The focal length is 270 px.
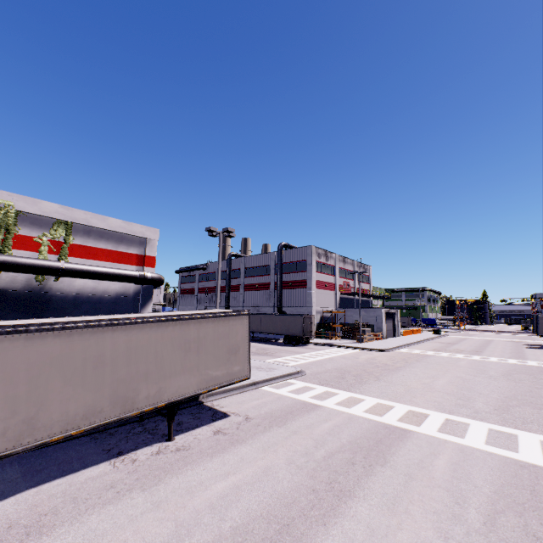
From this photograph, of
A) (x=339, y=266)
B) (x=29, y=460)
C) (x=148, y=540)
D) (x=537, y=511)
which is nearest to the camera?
(x=148, y=540)

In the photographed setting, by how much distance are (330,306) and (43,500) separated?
44392 mm

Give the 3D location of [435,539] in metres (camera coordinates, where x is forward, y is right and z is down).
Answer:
(5.17, 3.13, 5.10)

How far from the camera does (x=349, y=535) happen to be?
521 cm

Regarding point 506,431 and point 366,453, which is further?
point 506,431

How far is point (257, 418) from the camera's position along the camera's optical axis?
10.8m

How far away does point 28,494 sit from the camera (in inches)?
243

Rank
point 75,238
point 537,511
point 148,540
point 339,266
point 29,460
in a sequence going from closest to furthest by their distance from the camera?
point 148,540 → point 537,511 → point 29,460 → point 75,238 → point 339,266

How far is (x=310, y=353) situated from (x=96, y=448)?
74.6 feet

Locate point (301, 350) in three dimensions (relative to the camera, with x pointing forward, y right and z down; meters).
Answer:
(30.42, 3.37, 8.89)

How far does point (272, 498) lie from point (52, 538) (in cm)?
426

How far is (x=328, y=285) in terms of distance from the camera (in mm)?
47781

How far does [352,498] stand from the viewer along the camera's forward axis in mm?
6262

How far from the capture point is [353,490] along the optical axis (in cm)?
653

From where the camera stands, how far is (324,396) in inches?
546

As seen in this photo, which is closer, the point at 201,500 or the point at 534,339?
the point at 201,500

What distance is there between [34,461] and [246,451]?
19.1 ft

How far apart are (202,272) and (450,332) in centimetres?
6471

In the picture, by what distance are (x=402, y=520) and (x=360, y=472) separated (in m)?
1.74

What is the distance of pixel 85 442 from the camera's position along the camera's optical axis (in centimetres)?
861

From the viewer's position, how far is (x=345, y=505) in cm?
604

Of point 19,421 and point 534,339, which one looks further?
point 534,339

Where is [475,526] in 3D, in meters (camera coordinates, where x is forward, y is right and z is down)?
(5.50, 4.14, 5.17)
